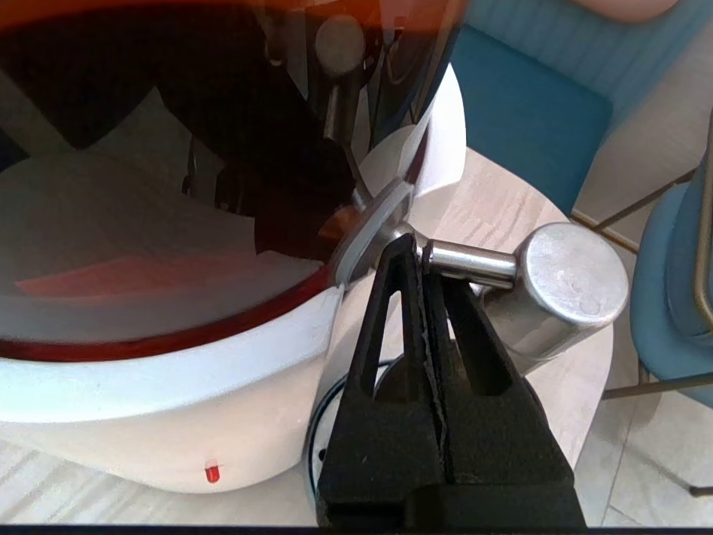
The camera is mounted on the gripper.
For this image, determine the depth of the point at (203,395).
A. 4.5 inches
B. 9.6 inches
A
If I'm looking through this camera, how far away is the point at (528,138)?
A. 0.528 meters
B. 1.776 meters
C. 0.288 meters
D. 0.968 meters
D
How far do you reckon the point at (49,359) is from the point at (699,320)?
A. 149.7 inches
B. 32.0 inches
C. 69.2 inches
B
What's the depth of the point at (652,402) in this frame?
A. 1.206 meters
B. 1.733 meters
A
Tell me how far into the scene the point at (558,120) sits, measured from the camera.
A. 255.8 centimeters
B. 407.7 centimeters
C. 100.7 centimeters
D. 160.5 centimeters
C
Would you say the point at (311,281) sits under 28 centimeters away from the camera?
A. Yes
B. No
A
